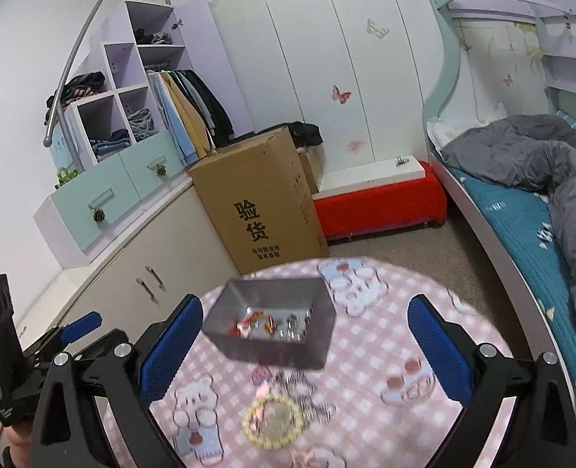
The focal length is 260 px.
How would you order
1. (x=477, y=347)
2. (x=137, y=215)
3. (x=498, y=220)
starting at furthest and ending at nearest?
(x=137, y=215)
(x=498, y=220)
(x=477, y=347)

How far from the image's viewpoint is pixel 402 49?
1139 mm

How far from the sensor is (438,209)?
4.335 feet

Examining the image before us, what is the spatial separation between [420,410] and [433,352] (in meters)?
0.174

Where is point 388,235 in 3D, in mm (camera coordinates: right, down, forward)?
(633, 10, 1529)

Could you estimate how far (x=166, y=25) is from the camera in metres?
1.194

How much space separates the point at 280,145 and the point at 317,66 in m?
0.729

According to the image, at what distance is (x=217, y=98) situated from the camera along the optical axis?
1480 millimetres

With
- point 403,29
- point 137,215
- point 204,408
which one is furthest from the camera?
point 403,29

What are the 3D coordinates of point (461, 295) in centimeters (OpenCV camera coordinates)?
(79.3, 29.2, 96.0)

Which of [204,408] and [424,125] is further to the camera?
[424,125]

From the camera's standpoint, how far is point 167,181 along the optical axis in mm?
1142

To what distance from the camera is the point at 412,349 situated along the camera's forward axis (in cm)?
23.8

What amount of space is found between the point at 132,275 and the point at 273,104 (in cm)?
132.5

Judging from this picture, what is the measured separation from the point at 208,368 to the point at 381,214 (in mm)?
1322

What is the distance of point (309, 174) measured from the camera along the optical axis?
142.8 cm

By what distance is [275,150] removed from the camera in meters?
1.015

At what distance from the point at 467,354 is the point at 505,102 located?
6.439ft

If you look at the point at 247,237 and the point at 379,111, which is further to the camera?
the point at 379,111

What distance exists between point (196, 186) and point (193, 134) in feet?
1.036

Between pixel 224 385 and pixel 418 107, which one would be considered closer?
pixel 224 385

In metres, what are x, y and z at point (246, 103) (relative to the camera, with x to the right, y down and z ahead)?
(-0.291, -0.878, 1.555)

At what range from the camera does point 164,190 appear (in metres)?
1.124
